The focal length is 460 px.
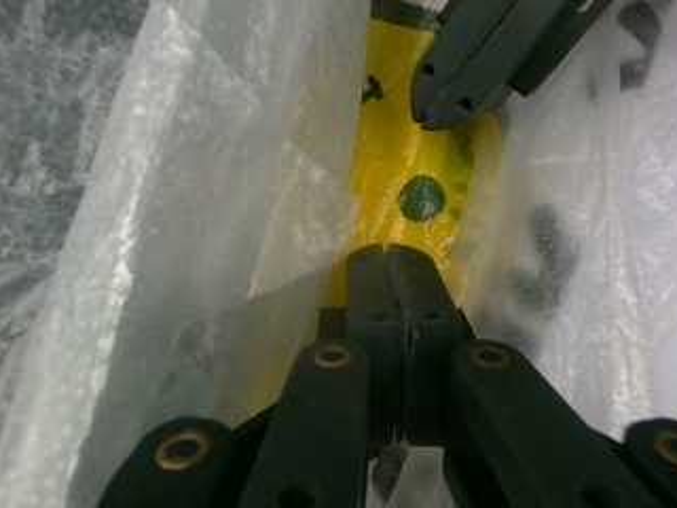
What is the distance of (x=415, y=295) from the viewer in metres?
0.083

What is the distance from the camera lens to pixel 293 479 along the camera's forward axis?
5.1 centimetres

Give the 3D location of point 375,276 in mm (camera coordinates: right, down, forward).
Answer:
(7, 4, 93)

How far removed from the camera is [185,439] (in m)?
0.060

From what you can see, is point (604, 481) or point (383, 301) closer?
point (604, 481)

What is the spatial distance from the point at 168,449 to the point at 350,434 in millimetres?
23

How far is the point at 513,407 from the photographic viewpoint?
0.200 feet

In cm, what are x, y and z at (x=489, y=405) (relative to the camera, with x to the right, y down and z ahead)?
(2.0, 2.0, 6.2)

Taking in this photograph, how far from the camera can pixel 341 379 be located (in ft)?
0.223

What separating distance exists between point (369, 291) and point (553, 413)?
0.038 m

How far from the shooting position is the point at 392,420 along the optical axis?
81 mm

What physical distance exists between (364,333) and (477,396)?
0.023 meters

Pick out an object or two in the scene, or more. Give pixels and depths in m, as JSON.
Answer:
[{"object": "yellow strip", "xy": [400, 149], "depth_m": 0.130}]

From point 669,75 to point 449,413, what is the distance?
0.141 metres

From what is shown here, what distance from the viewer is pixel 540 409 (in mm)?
61

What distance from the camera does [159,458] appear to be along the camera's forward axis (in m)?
0.056

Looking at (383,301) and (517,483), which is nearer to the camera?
(517,483)
